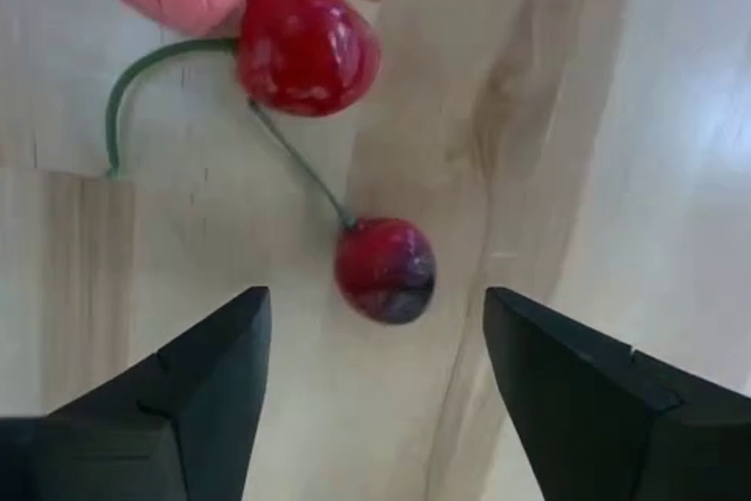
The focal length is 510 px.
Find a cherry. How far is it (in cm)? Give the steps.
Location: (308, 45)
Opposite edges: (240, 35), (379, 63)
Size in pixels = √((379 - 240)² + (63 - 35)²) = 142 px
Actual size ≈ 2.5 cm
Distance = focal length × actual size / size in pixels = 510 × 2.5 / 142 = 9.0 cm
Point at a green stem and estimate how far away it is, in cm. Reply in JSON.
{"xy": [223, 44], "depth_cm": 9.9}
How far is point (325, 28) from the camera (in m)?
0.09
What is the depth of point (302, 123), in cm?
10.6
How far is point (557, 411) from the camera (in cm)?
8.0
